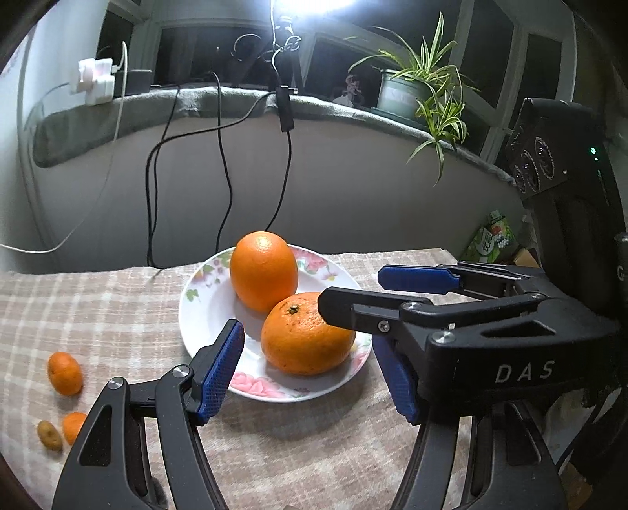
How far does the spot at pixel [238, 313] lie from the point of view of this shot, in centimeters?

22.5 centimeters

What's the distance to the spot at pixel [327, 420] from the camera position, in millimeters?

167 millimeters

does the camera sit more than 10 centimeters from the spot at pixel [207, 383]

no

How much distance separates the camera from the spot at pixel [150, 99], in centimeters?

21.9 centimeters

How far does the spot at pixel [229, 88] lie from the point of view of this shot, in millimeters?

261 millimeters

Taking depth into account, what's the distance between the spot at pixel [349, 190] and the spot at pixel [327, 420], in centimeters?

37.6 centimeters

